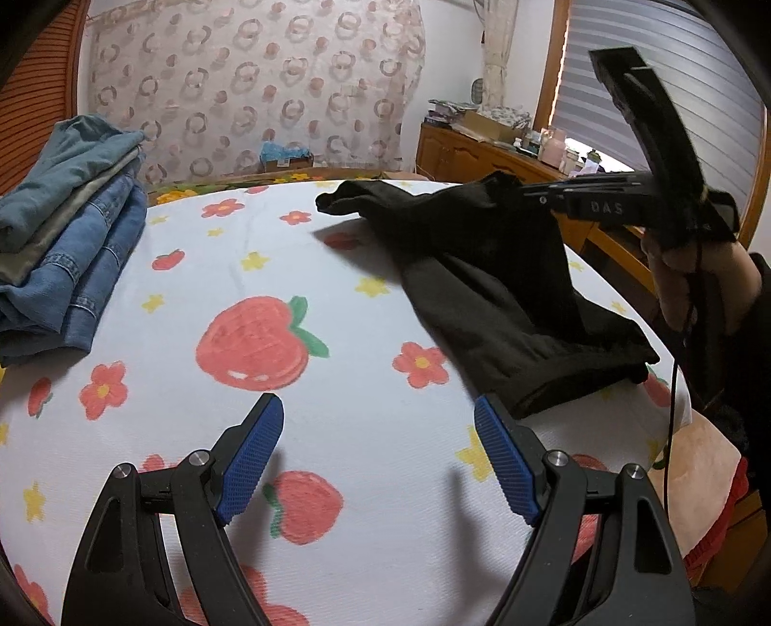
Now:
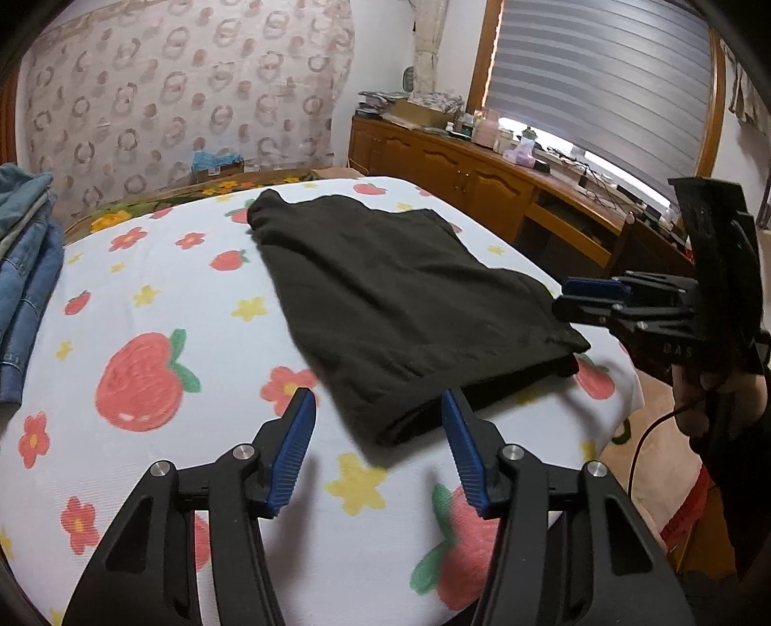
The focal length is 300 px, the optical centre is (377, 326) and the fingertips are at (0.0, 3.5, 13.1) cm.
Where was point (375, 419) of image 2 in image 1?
[510, 392]
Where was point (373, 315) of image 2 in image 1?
[490, 306]
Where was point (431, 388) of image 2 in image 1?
[552, 371]
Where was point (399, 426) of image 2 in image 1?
[529, 400]
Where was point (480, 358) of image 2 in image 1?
[584, 352]
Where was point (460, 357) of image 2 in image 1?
[570, 348]
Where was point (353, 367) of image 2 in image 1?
[492, 344]
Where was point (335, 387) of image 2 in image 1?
[467, 364]
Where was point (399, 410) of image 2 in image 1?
[528, 386]
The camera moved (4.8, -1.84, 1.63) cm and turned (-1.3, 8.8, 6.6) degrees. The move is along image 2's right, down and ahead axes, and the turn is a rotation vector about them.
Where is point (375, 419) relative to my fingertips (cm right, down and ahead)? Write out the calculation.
In image 1: (510, 392)
Lens distortion: too large to triangulate
Depth by eye: about 12.8 cm
Right of the camera = (x - centre x) * depth / focal length = (375 - 377) * 12.8 / 300 = -0.1 cm
Down from the camera = (y - centre y) * depth / focal length = (419 - 326) * 12.8 / 300 = 4.0 cm
From the fingertips = (right, down, depth) - fingertips = (-0.1, 4.0, 12.8) - (0.0, 3.5, 13.1) = (-0.1, 0.5, -0.3) cm
Between the fingers? yes
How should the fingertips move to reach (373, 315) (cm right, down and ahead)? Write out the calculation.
In image 1: (490, 306)
Lens distortion: too large to triangulate
Depth by eye: about 19.3 cm
Right of the camera = (x - centre x) * depth / focal length = (373 - 377) * 19.3 / 300 = -0.3 cm
Down from the camera = (y - centre y) * depth / focal length = (315 - 326) * 19.3 / 300 = -0.7 cm
From the fingertips = (right, down, depth) - fingertips = (-0.3, -0.7, 19.3) - (0.0, 3.5, 13.1) = (-0.3, -4.2, 6.2) cm
Between the fingers? no
